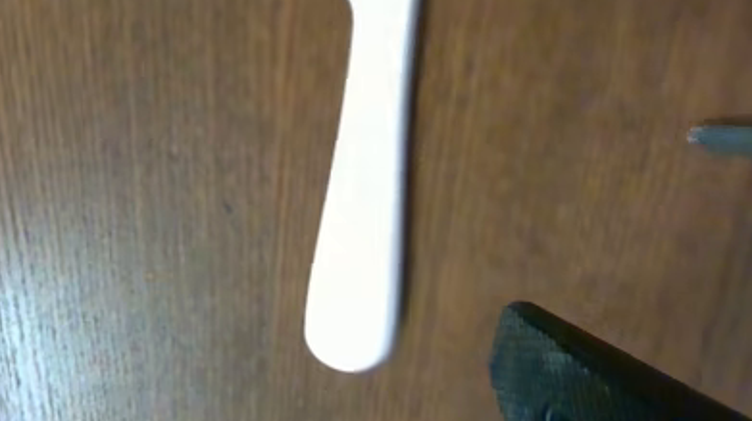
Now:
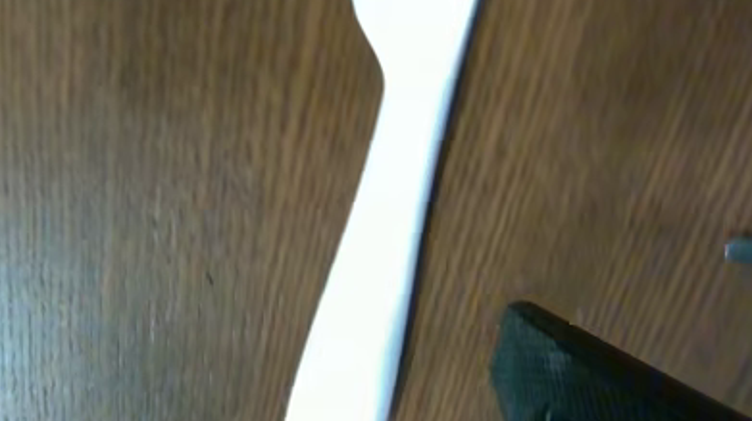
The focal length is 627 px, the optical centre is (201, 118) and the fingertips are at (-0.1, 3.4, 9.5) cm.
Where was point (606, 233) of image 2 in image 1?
[577, 134]
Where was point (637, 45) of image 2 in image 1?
out of view
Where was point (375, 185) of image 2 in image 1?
[357, 103]
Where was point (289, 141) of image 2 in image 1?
[280, 73]
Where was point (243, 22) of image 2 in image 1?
out of view
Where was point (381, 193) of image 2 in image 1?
[365, 109]
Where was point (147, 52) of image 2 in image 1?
[151, 9]
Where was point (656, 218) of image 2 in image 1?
[621, 116]
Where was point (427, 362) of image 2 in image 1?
[429, 265]
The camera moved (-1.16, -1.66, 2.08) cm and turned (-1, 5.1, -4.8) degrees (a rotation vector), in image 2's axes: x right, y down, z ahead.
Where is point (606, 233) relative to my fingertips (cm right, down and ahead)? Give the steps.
Same point in image 1: (577, 134)
Lens distortion: small
Corrected for the turn = (577, 134) rotated by (1, -5.1, 4.8) degrees = (503, 150)
Disparity in x = 503 - 606 = -103 px
Pixels from centre = 503 - 201 = 302 px
Depth = (focal length · move right - pixels from centre · move ahead) / disparity = (627 · (-1.16) - 302 · 2.08) / (-103) = (-727.32 - 628.16) / (-103) = -1355.48 / (-103) = 13.2 cm
Right of the camera = (x - centre x) · depth / focal length = (606 - 201) · 13.2 / 627 = 8.5 cm
Down from the camera = (y - centre y) · depth / focal length = (233 - 118) · 13.2 / 627 = 2.4 cm
Offset = (right, down, depth) - fingertips = (8.5, 2.4, 13.2) - (-0.1, 3.4, 9.5) = (8.6, -1.0, 3.7) cm
Would closing now pinch that exact spot? no
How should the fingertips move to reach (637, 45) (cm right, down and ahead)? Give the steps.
Same point in image 1: out of view, so can't triangulate
Estimated depth ≈ 11.6 cm
Right of the camera = (x - centre x) · depth / focal length = (637 - 201) · 11.6 / 627 = 8.1 cm
Down from the camera = (y - centre y) · depth / focal length = (45 - 118) · 11.6 / 627 = -1.4 cm
Offset = (right, down, depth) - fingertips = (8.1, -1.4, 11.6) - (-0.1, 3.4, 9.5) = (8.2, -4.8, 2.1) cm
Would closing now pinch that exact spot? no
